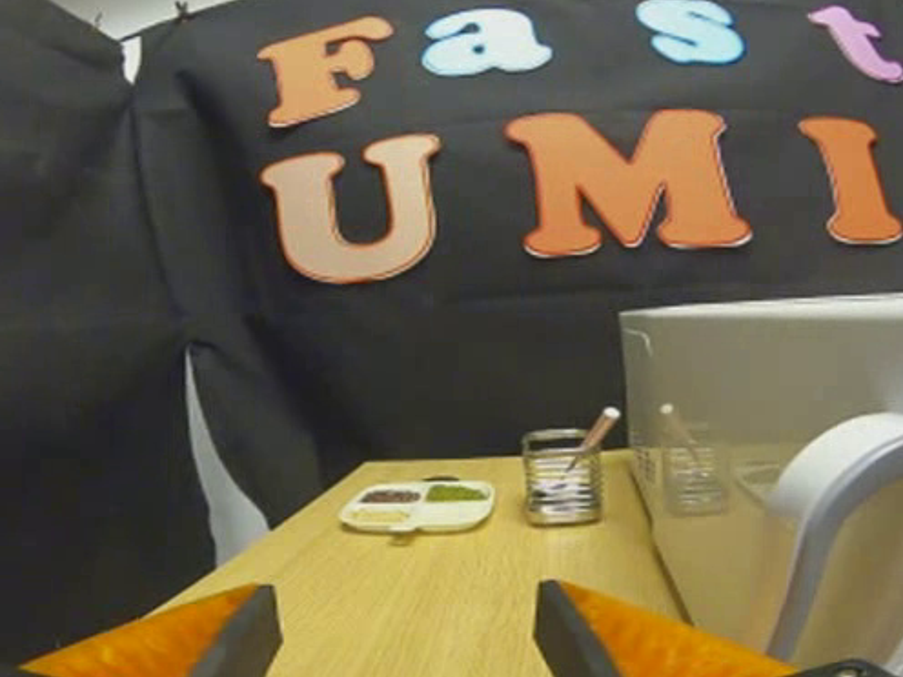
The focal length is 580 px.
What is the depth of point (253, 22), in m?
1.058
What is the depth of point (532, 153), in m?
0.904
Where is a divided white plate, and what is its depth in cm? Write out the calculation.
Position in the image: (419, 505)
Endpoints: (344, 505), (494, 505)
Apparent size = 494 - 344 = 150 px
Actual size ≈ 16.9 cm
Depth = focal length · actual size / apparent size = 580 · 16.9 / 150 = 65.3 cm
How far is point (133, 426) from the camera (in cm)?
97.9
